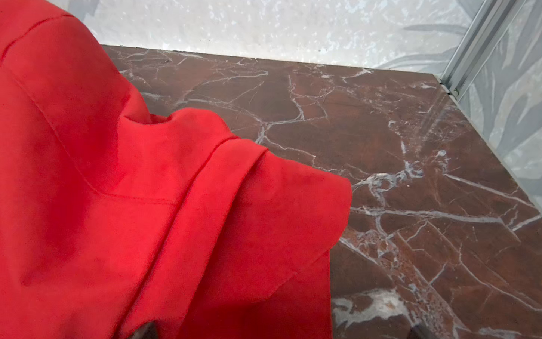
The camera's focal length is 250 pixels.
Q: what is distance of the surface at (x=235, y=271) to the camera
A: Somewhere near 12.8 cm.
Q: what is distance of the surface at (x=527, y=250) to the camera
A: Somewhere near 19.9 cm.
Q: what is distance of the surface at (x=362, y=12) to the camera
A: Somewhere near 38.8 cm.
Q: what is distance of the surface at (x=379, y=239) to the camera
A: Somewhere near 19.7 cm.
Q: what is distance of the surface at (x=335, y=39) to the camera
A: Somewhere near 41.2 cm.
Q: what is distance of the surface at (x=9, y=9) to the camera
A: Somewhere near 13.7 cm.
